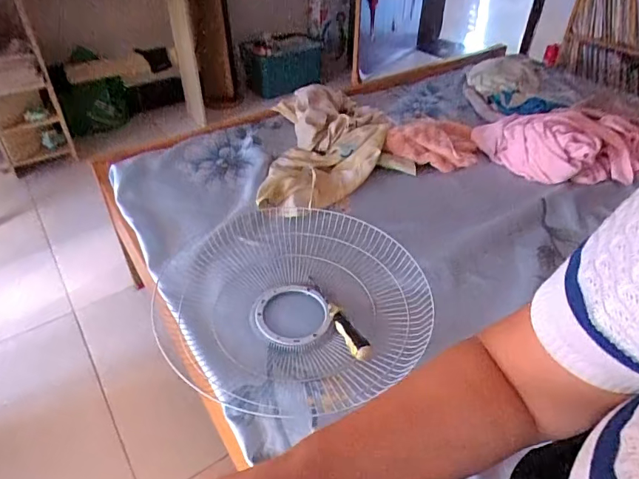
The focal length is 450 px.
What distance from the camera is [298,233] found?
2.840 feet

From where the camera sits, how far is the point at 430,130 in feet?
3.60

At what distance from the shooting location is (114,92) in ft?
6.53

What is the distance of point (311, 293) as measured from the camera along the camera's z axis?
2.568 ft

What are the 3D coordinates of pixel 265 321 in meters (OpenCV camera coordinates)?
(-0.087, 0.132, 0.727)

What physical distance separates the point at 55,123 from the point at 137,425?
4.353 feet

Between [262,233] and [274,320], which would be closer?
[274,320]

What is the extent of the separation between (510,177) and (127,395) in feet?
3.31

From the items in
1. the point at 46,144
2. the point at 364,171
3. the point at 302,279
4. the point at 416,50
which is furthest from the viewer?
the point at 416,50

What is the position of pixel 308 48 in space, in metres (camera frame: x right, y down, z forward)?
(-0.056, -0.978, 2.315)

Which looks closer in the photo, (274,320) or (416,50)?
(274,320)

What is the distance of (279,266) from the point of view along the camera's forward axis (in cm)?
81.2

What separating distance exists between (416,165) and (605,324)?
81.7cm

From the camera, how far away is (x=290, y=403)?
63.8cm

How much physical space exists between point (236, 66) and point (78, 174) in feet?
2.74

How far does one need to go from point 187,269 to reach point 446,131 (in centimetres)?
73.1

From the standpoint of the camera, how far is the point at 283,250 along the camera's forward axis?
2.733ft

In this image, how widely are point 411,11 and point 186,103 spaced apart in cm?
127.5

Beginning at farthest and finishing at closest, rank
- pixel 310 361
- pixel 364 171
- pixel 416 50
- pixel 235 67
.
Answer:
pixel 416 50 → pixel 235 67 → pixel 364 171 → pixel 310 361

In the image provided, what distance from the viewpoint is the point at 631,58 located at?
5.645ft

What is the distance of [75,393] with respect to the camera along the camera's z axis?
3.364 feet

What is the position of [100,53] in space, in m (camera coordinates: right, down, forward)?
(-1.032, -0.877, 2.104)

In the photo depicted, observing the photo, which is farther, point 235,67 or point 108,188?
point 235,67
